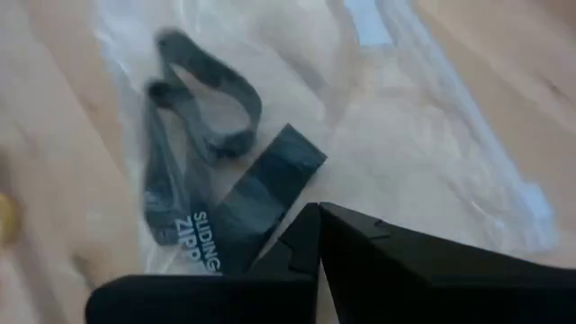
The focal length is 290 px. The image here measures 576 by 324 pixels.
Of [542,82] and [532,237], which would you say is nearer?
[532,237]

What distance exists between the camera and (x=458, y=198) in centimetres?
12.2

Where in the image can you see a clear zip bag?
(378, 99)

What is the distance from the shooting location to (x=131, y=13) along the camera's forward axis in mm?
148

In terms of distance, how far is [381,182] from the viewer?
123mm

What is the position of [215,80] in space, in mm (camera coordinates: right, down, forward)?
(-34, -39, 136)

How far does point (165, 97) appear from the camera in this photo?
13.1 cm

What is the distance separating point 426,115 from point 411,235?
86 mm

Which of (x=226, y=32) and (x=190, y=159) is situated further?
(x=226, y=32)

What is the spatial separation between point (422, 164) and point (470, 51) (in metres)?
0.07

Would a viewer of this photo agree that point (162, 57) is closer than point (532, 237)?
No

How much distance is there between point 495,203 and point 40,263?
17.9 centimetres

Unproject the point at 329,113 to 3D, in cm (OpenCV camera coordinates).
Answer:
(1.8, -2.3, 13.3)

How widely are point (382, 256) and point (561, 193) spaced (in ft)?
0.39

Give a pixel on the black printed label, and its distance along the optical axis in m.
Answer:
[261, 194], 0.116 m

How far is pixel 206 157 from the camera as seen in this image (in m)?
0.12

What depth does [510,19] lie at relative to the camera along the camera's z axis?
164 millimetres

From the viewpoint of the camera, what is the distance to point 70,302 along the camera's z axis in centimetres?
10.0

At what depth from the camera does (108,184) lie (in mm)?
116
